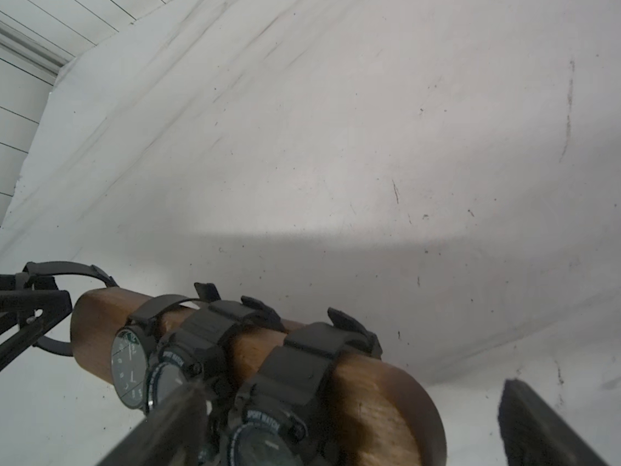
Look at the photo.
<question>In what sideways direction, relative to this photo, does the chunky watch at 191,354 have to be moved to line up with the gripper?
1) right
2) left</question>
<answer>1) right</answer>
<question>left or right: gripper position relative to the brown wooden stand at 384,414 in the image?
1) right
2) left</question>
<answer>2) left</answer>
